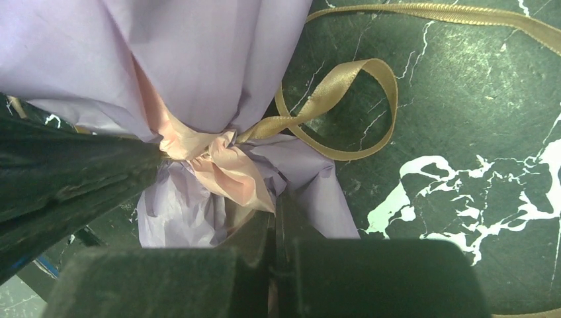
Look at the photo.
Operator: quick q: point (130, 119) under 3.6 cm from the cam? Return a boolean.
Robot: false
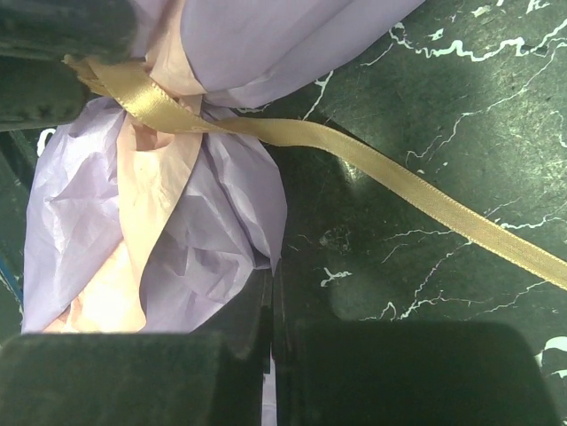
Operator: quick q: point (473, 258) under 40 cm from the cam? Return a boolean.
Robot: true
